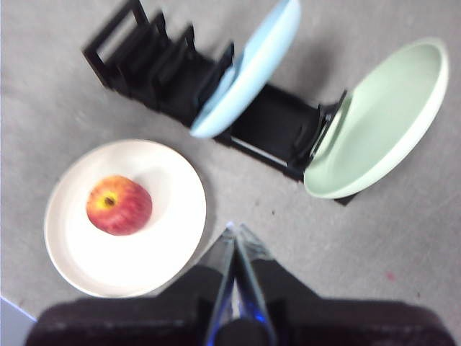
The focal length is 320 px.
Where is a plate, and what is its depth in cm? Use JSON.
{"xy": [162, 231], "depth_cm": 42.2}
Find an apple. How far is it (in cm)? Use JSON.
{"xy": [120, 205], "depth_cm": 36.6}
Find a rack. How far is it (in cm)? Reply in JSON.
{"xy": [173, 76], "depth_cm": 48.9}
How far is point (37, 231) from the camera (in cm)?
42.7
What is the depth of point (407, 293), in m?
0.391
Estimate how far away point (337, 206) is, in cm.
43.2
